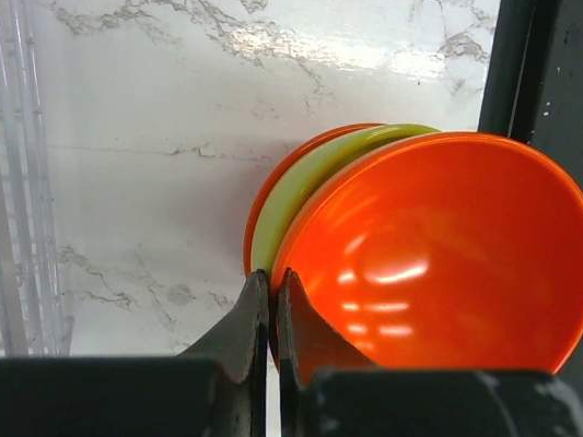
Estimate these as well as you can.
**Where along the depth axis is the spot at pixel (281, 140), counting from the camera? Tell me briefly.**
Roughly 0.234 m from the viewpoint.

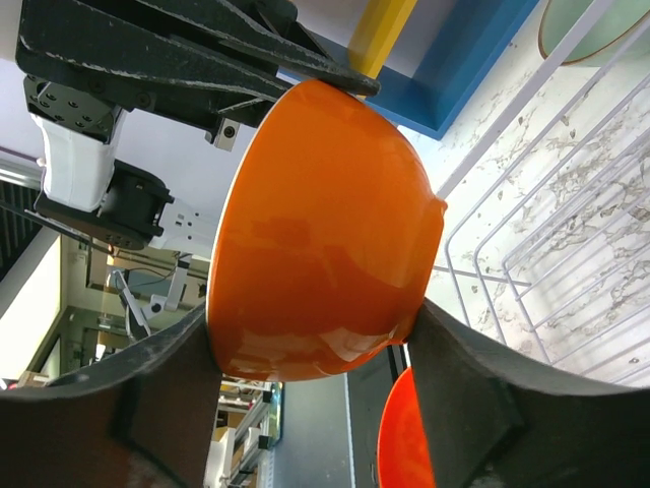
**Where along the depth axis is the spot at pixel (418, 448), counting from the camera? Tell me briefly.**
Roughly 0.313 m from the viewpoint.

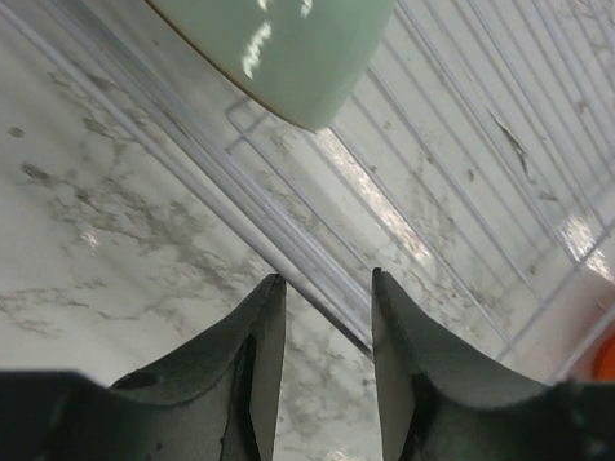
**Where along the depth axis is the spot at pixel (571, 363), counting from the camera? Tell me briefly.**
Roughly 0.335 m from the viewpoint.

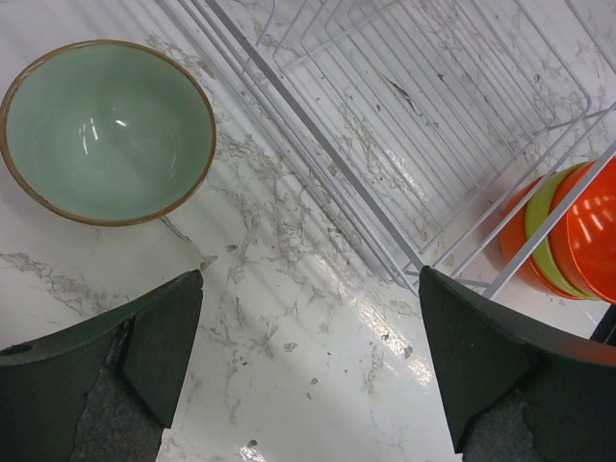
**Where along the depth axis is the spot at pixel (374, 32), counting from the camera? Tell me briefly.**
Roughly 0.372 m from the viewpoint.

